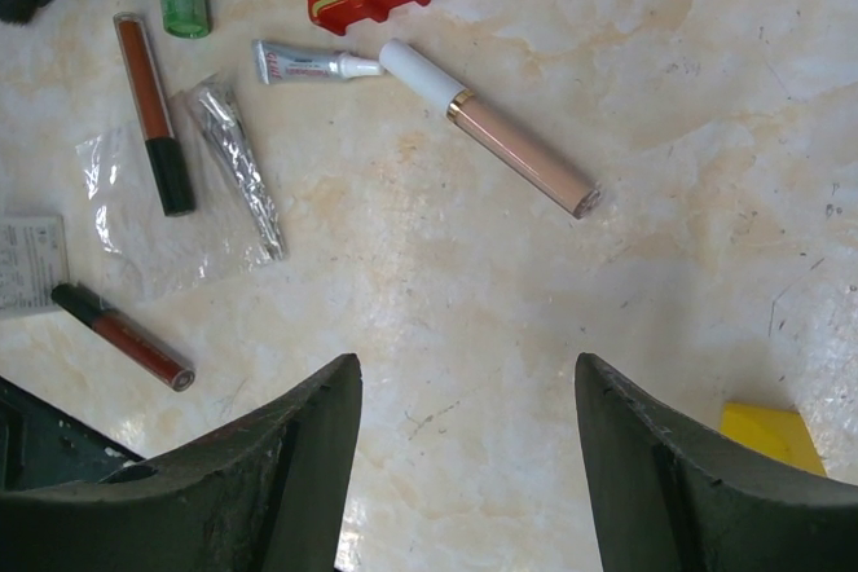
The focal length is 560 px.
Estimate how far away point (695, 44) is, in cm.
19.2
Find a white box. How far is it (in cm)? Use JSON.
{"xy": [0, 255], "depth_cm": 30.0}
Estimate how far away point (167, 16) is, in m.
0.26
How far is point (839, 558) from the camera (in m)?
0.05
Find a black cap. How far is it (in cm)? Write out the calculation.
Location: (165, 149)
Endpoints: (161, 137), (182, 213)
Apparent size = √((182 − 161)² + (213 − 137)²) = 79 px
True size ≈ 3.9 cm
Depth = focal length × true size / apparent size = 560 × 3.9 / 79 = 27.6 cm
